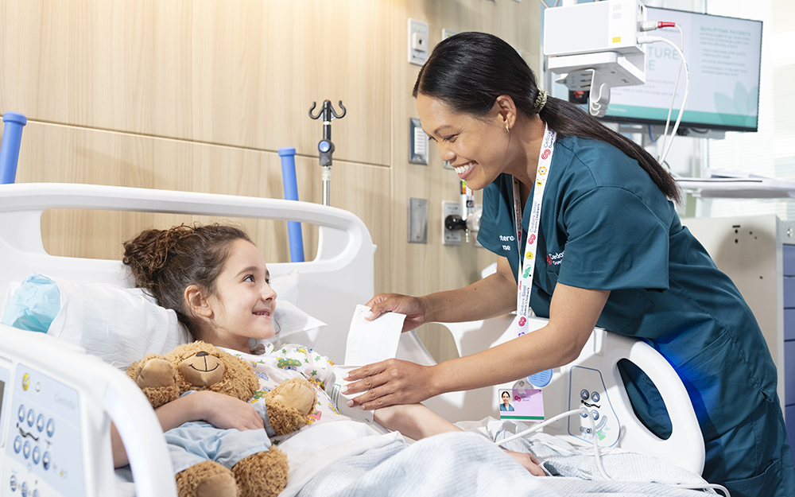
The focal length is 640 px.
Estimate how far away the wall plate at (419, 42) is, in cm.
229.9
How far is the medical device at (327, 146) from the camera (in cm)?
191.5
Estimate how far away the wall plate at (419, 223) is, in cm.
229.3
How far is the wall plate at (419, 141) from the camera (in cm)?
228.9
